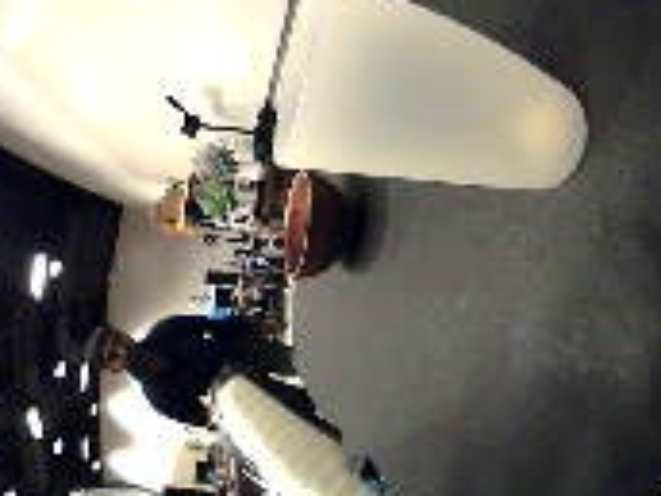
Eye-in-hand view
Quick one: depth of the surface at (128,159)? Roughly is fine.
205 cm
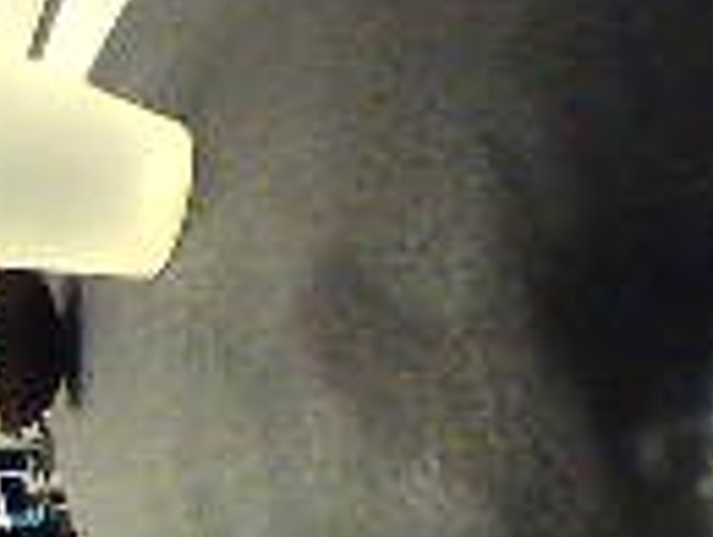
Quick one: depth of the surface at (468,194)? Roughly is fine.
9 cm
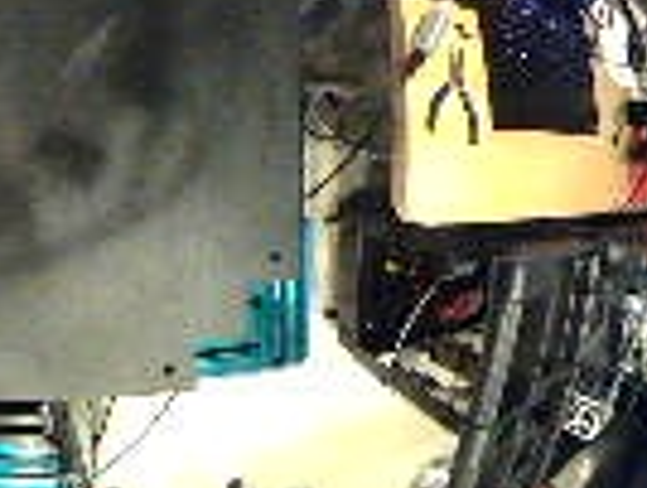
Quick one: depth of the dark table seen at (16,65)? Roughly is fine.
19 cm
